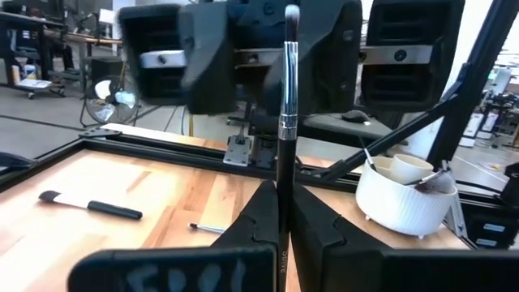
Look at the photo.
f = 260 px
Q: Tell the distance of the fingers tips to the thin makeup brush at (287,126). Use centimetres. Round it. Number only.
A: 3
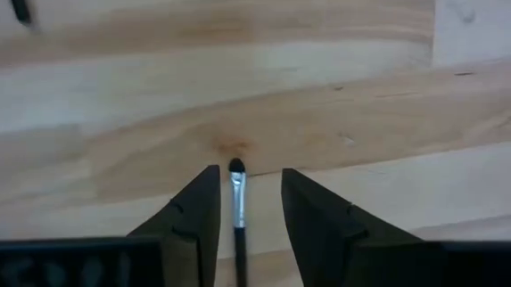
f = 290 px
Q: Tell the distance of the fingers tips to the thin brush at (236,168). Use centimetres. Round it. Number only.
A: 3
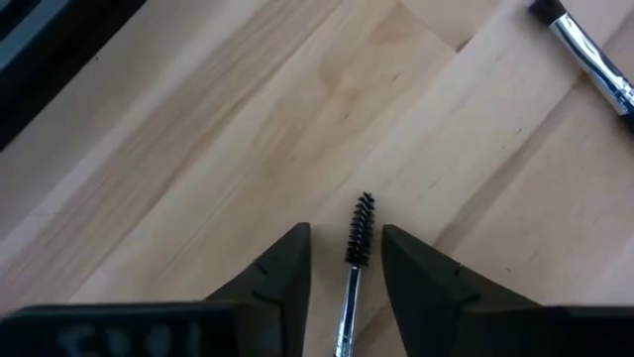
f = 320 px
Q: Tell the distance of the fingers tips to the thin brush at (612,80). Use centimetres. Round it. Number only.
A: 9
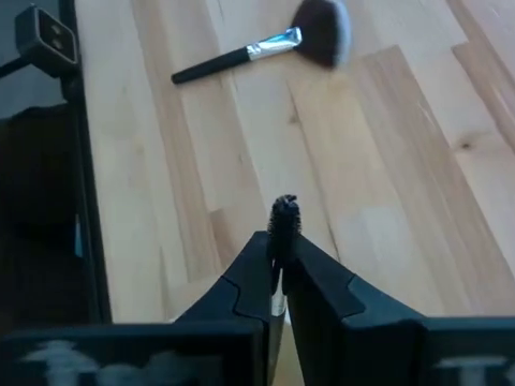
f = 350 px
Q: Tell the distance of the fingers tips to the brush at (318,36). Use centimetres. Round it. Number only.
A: 23
